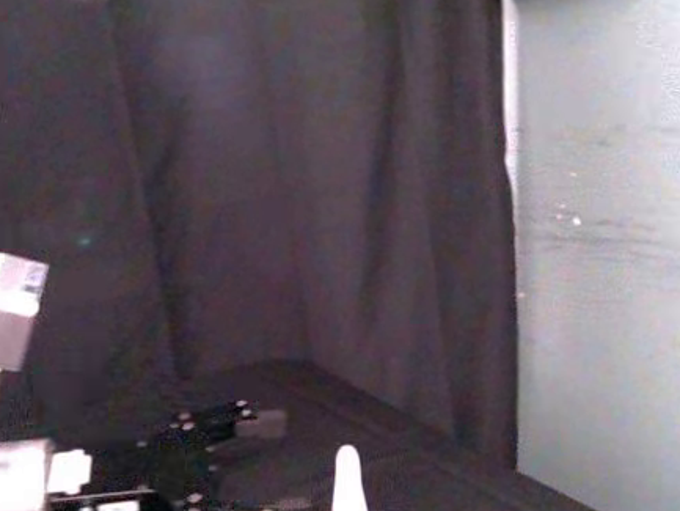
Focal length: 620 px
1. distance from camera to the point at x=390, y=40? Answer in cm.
roughly 83.5 cm
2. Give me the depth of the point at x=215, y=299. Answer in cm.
roughly 84.5 cm
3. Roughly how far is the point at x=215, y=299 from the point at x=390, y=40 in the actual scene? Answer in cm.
roughly 41.6 cm
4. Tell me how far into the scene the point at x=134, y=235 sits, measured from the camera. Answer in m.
roughly 0.776 m
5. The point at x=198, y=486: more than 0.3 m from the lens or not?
yes
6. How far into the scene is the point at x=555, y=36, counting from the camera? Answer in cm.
roughly 80.7 cm
